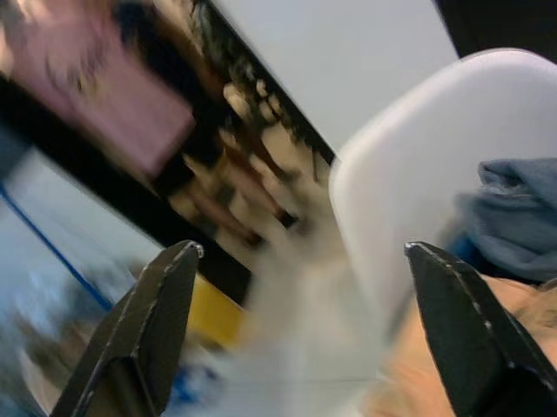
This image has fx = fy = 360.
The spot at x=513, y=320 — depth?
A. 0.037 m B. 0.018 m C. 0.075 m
C.
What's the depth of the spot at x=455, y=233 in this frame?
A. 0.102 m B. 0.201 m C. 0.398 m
C.
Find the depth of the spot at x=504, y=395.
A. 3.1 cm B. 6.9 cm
B.
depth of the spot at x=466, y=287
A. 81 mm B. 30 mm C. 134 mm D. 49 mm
A.
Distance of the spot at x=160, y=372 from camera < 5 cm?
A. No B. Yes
A.
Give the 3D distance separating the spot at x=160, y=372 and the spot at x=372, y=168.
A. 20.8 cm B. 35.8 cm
B.
